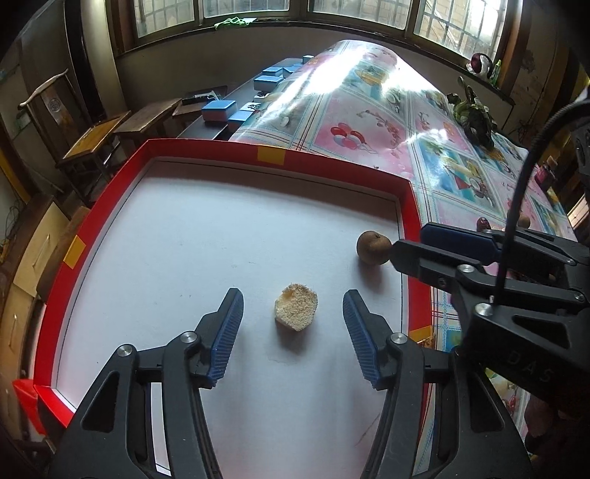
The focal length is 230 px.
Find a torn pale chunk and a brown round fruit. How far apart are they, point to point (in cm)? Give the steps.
Torn pale chunk: at (295, 305), depth ≈ 12.5 cm
Brown round fruit: at (373, 247), depth ≈ 14.6 cm
Difference in the image plane ≈ 6.2 cm
Depth difference = 14.6 − 12.5 = 2.1 cm
Total distance = √(difference in the image plane² + depth difference²) = √(6.2² + 2.1²) = 6.5 cm
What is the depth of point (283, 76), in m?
0.352
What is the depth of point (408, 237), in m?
0.164
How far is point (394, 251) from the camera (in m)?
0.117
